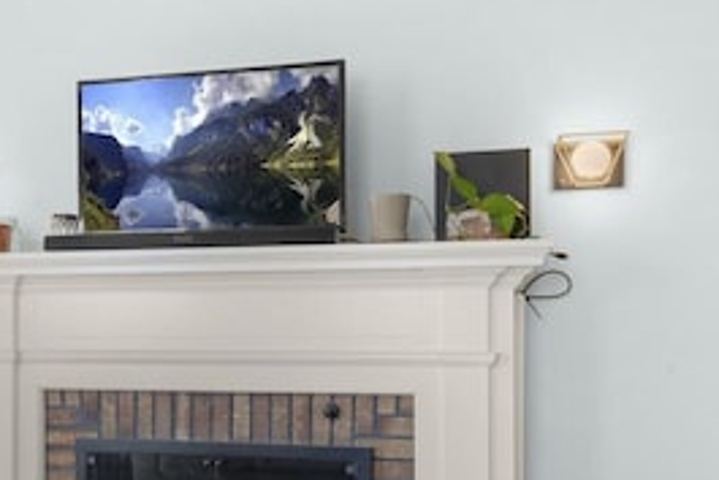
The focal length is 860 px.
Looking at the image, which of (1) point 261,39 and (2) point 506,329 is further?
(1) point 261,39

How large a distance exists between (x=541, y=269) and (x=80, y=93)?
1598mm

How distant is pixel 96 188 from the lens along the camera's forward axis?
2846mm

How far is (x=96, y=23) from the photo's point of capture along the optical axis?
10.2ft

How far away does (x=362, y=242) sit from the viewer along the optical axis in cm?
272

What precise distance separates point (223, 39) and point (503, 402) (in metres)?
1.54

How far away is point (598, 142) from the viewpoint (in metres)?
2.66

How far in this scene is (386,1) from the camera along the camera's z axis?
2889 millimetres

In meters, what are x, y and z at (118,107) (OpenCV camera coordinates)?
(-0.79, -0.42, 2.86)

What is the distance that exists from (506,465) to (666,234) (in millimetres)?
849

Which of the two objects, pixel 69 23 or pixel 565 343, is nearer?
pixel 565 343

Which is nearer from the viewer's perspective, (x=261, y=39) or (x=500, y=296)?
(x=500, y=296)

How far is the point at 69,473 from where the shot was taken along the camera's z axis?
2.69 m

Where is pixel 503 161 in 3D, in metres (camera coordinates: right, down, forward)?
(0.44, -0.23, 2.71)

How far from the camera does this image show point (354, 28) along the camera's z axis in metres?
2.90

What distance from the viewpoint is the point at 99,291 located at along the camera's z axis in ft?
8.83

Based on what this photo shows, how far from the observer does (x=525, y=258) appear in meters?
2.35

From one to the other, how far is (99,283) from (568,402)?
1510 millimetres

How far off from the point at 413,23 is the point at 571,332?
3.60 ft

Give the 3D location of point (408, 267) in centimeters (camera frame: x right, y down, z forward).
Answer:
(14, 8, 244)

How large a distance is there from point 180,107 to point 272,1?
0.49 meters
